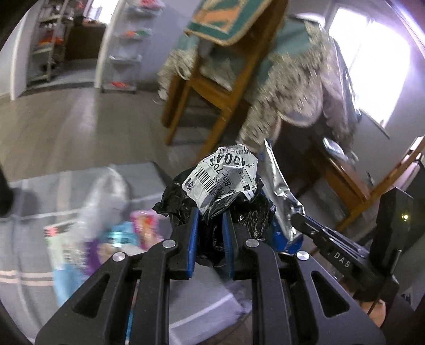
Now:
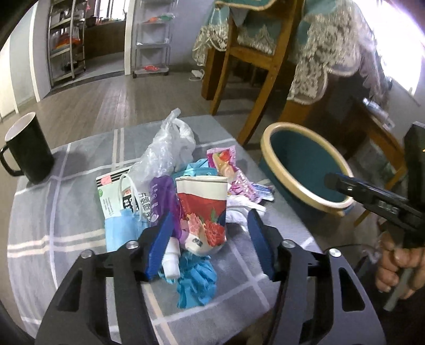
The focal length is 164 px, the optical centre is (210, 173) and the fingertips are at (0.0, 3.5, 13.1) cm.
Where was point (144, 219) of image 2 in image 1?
[81, 272]
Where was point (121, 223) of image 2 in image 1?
[64, 274]
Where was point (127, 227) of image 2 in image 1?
[69, 278]
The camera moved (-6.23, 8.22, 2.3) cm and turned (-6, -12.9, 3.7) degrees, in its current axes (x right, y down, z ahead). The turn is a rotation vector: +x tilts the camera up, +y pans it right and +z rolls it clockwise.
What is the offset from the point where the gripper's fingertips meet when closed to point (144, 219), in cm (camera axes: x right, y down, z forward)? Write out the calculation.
Match in image 1: (81, 272)
Lens distortion: too large to triangulate
Depth by eye ≈ 17.4 cm
Right of the camera ≈ -7.7 cm
Down from the camera ≈ 5.3 cm
From the fingertips = (right, down, depth) - fingertips = (-7.7, 5.3, 17.4) - (0.0, 3.5, 13.1) = (-7.7, 1.8, 4.3) cm
If I closed now, would that point be between the fingertips? no
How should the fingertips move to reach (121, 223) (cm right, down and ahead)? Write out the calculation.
Match in image 1: (64, 274)
Lens distortion: too large to triangulate
Depth by eye ≈ 15.6 cm
Right of the camera ≈ -9.9 cm
Down from the camera ≈ 5.4 cm
From the fingertips = (right, down, depth) - fingertips = (-9.9, 5.4, 15.6) - (0.0, 3.5, 13.1) = (-9.9, 1.9, 2.5) cm
If I closed now, would that point be between the fingertips? no
